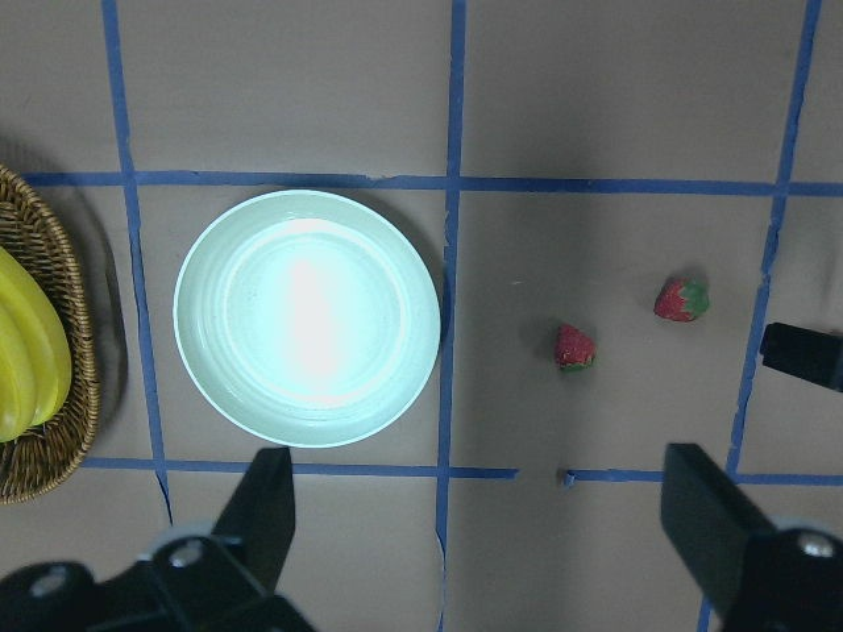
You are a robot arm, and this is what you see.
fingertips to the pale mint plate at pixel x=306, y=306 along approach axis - 0.309 metres.
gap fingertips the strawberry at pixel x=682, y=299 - 0.331 metres.
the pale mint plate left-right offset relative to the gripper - Left by 0.114 metres.
